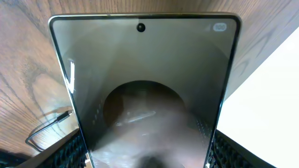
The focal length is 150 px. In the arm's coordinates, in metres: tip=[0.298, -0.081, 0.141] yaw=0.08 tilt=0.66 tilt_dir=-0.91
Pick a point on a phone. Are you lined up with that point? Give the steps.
Phone: at (145, 65)
Where the gripper would land, going straight down: (148, 136)
Offset right in the image ~ 0.008 m
Offset up in the image ~ 0.038 m
Image right, in the arm's axes = (cos(yaw), sin(yaw)) = (cos(0.08), sin(0.08)) = (0.997, 0.080)
Image up, in the arm's axes = (-sin(yaw), cos(yaw)) = (-0.080, 0.997)
Move = offset right * image right + offset up * image up = 0.008 * (0.997, 0.080) + 0.038 * (-0.080, 0.997) = (0.005, 0.039) m
Target = tip + move = (0.298, -0.081) + (0.005, 0.039) = (0.303, -0.042) m
Distance to move = sqrt(0.005**2 + 0.039**2) = 0.039 m
Lined up (within 0.02 m)? 0.039 >= 0.02, so no
